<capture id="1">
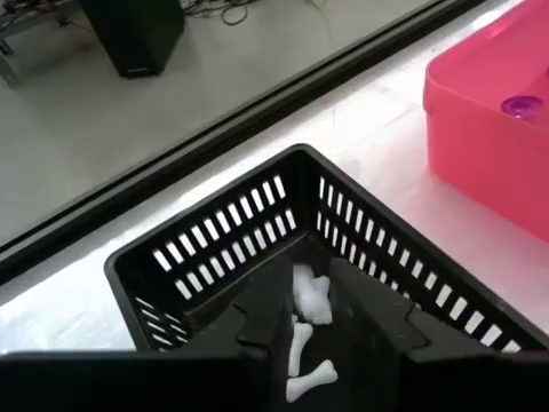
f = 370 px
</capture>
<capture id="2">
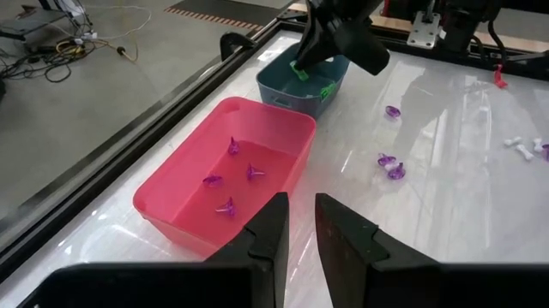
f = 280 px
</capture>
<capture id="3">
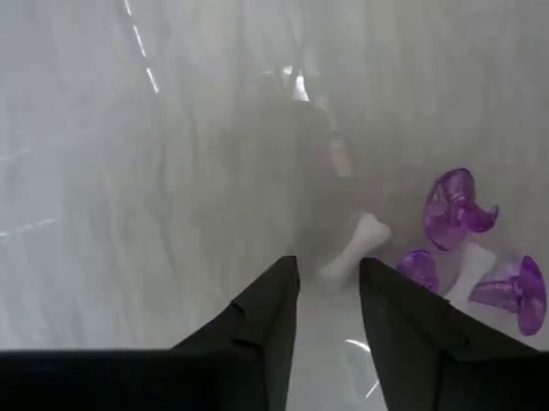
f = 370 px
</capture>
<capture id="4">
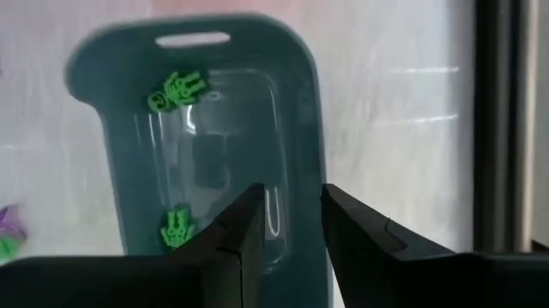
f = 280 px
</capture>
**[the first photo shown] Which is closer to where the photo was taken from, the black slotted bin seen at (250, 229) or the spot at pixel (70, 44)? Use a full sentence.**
Comparing the black slotted bin seen at (250, 229) and the spot at pixel (70, 44), the smaller distance from the camera belongs to the black slotted bin seen at (250, 229).

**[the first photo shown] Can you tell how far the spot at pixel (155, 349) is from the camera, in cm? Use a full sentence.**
The distance between the lens and the spot at pixel (155, 349) is 13.9 cm.

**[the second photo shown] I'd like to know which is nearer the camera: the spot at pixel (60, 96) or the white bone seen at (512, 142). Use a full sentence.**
Checking the spot at pixel (60, 96) against the white bone seen at (512, 142), the one with less depth is the white bone seen at (512, 142).

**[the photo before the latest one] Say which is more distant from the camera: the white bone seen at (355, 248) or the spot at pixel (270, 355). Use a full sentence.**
From the camera's viewpoint, the farther of the white bone seen at (355, 248) and the spot at pixel (270, 355) is the white bone seen at (355, 248).

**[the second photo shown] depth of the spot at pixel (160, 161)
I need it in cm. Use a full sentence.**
From the lens, the spot at pixel (160, 161) is about 37.3 cm away.

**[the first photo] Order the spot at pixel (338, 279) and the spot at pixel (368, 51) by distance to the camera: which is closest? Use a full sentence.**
In the depth comparison of the spot at pixel (338, 279) and the spot at pixel (368, 51), the closer one is the spot at pixel (338, 279).

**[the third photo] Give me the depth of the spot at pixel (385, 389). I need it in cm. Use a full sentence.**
The distance between the camera and the spot at pixel (385, 389) comes out to 8.3 cm.

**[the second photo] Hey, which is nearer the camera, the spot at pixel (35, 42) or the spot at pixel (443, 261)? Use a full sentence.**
Between the spot at pixel (35, 42) and the spot at pixel (443, 261), the one closer to the camera is the spot at pixel (443, 261).

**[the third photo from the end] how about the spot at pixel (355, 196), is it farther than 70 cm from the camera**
Nope

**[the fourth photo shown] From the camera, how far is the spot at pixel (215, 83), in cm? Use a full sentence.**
In camera coordinates, the spot at pixel (215, 83) has a depth of 17.1 cm.

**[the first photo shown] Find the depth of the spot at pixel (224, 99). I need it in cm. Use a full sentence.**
The spot at pixel (224, 99) appears at a camera distance of 184.6 cm.

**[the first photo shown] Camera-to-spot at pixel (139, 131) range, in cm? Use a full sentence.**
Seen from the camera, the spot at pixel (139, 131) lies at a depth of 180.3 cm.

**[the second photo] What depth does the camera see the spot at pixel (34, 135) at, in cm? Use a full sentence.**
Looking through the camera, the spot at pixel (34, 135) is about 168.3 cm away.

